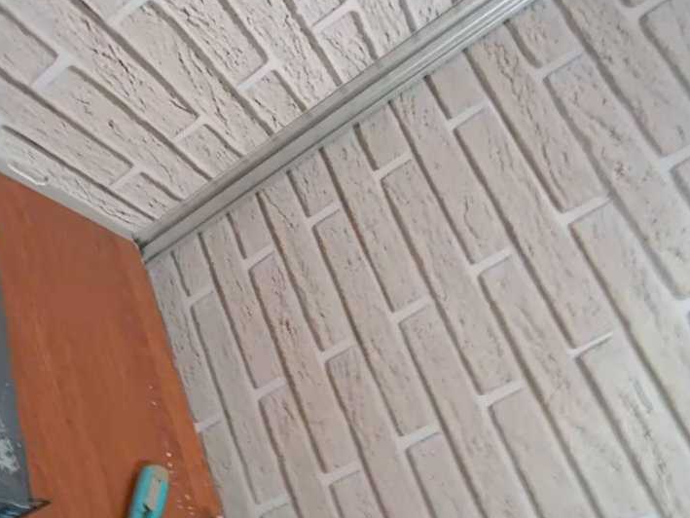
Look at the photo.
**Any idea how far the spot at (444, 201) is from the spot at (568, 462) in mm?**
283

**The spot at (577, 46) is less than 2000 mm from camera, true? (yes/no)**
yes

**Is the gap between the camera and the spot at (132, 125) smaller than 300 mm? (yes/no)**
no

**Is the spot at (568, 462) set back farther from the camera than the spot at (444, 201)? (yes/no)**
no

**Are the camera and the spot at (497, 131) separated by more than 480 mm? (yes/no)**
yes

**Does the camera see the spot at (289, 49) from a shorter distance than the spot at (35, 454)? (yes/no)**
no

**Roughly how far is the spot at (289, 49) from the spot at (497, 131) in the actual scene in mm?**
236

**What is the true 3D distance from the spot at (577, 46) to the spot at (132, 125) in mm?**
466

